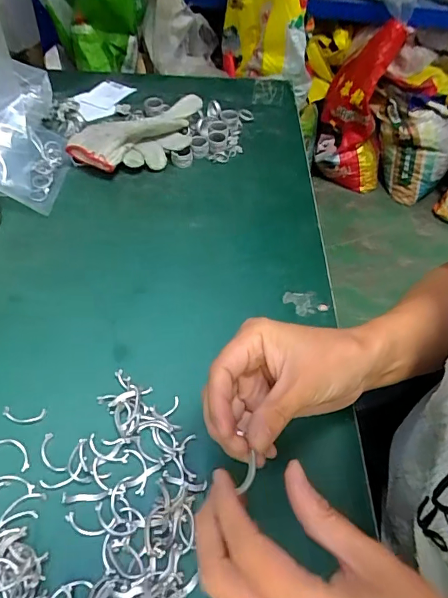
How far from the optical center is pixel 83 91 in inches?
26.72

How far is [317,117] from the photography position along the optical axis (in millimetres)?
1666

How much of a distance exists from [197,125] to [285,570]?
569mm

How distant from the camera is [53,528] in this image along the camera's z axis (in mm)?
311

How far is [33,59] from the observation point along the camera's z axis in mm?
1741

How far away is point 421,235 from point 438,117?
0.429 meters

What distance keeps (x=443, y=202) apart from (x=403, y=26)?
0.614 m

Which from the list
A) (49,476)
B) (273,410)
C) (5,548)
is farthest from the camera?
(49,476)

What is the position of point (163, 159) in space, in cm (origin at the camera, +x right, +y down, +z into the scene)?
(-8.1, -18.5, 58.1)

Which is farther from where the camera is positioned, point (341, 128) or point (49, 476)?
point (341, 128)

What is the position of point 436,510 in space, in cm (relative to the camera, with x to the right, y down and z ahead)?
(12.7, 12.7, 26.3)

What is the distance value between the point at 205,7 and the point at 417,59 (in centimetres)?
76.8

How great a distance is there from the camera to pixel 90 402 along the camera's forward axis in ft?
1.221

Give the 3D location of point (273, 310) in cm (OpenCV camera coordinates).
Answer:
(5.0, 1.2, 44.5)

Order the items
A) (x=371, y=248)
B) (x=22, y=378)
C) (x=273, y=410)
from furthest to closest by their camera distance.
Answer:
(x=371, y=248)
(x=22, y=378)
(x=273, y=410)

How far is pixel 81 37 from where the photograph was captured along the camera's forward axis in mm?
1542

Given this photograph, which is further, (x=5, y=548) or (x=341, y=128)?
(x=341, y=128)

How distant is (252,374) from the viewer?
27.3cm

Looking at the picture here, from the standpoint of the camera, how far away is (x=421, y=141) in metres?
1.599

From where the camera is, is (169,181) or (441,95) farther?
(441,95)

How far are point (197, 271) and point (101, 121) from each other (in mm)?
315

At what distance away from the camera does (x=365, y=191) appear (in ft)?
5.771

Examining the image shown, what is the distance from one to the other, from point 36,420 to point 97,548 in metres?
0.111
